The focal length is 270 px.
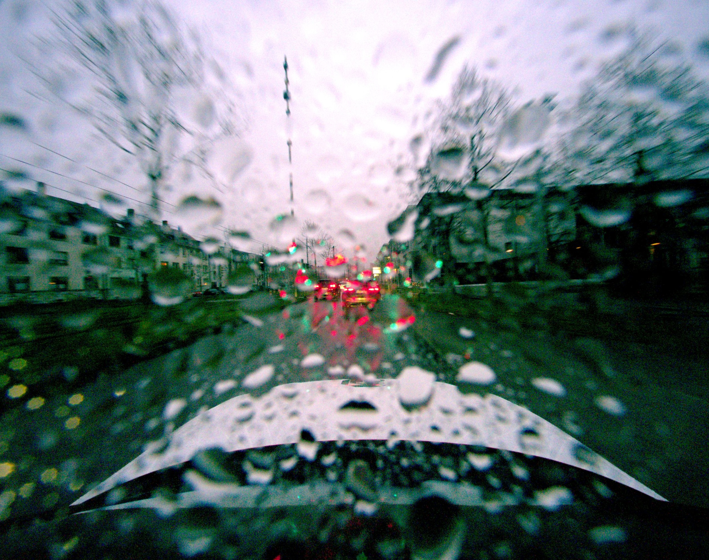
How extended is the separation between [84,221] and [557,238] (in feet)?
183

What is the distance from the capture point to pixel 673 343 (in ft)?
15.9

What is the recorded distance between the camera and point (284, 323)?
31.6 ft

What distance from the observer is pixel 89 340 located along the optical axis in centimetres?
634

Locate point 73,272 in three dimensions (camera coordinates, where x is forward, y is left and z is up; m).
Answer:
(34.48, 37.22, 0.81)

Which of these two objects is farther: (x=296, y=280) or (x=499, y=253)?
(x=499, y=253)

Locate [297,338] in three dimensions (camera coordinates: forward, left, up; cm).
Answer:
(697, 164, -156)

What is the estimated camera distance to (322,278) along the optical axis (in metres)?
20.1

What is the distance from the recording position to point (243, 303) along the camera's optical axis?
18468 mm

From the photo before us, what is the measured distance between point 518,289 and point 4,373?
77.3ft

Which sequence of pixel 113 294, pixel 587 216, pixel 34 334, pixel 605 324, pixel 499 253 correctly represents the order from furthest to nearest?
1. pixel 499 253
2. pixel 113 294
3. pixel 587 216
4. pixel 34 334
5. pixel 605 324

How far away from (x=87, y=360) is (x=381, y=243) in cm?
6333

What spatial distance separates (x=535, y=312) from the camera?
861cm

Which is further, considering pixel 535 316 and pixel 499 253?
pixel 499 253

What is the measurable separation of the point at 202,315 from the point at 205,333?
198 inches

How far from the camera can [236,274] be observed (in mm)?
79604

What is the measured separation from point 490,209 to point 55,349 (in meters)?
13.9

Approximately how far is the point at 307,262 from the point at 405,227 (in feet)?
35.1

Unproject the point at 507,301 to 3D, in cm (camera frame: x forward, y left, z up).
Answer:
(1227, -684, -106)

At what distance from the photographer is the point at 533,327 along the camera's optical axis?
22.1 ft

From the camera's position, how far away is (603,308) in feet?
31.2

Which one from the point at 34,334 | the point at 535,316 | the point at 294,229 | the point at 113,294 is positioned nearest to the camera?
the point at 535,316

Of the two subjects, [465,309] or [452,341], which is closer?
[452,341]
